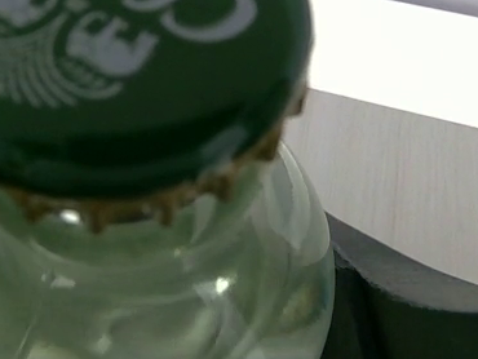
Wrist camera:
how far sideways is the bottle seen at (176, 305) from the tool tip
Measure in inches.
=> 0.3 inches to the right
